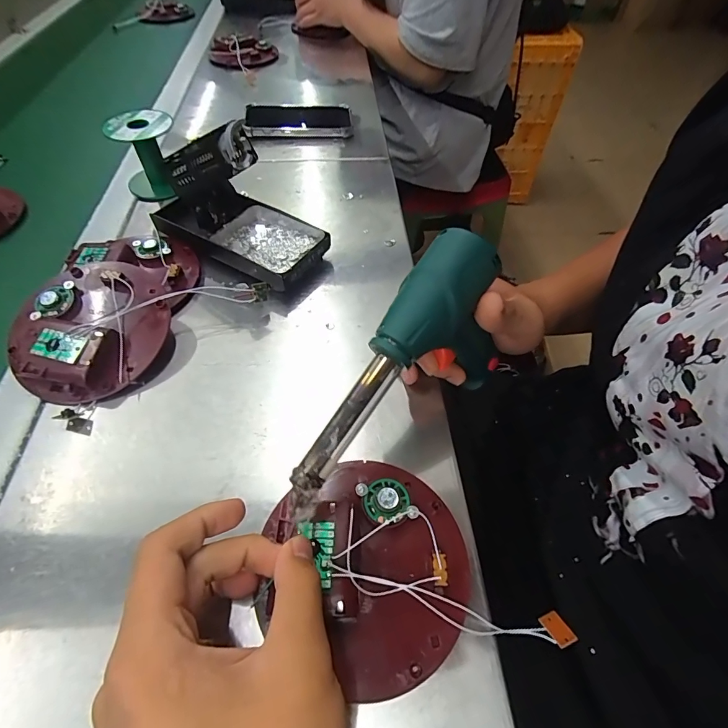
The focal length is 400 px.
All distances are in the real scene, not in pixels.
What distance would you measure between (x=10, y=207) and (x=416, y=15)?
2.129 ft

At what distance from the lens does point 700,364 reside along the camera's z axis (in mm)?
194

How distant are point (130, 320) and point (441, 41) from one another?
685 millimetres

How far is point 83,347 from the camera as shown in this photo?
292 millimetres

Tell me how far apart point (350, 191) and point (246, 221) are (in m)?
0.136

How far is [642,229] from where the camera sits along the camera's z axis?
0.913ft

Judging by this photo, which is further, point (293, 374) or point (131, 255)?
point (131, 255)

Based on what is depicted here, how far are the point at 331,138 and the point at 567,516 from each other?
1.754 feet

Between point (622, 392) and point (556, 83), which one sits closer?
point (622, 392)

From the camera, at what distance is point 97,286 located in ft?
1.094

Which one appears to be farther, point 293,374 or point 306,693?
point 293,374

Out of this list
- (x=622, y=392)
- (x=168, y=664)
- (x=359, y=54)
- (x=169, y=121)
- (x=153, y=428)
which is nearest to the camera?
(x=168, y=664)

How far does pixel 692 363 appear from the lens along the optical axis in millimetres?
198

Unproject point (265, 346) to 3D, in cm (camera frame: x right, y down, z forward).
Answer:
(-8.2, -1.5, 33.1)

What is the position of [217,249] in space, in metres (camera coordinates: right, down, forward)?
(-0.137, -0.107, 0.371)

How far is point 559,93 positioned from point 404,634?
1.778 metres

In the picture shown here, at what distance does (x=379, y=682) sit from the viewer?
20.1cm

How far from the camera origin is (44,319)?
1.009ft

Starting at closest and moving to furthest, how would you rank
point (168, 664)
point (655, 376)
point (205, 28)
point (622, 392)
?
point (168, 664) < point (655, 376) < point (622, 392) < point (205, 28)

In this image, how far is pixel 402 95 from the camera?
0.816m

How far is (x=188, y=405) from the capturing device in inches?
11.80

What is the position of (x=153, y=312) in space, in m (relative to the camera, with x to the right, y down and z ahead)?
(-0.169, -0.041, 0.320)

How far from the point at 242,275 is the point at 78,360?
15.0 centimetres
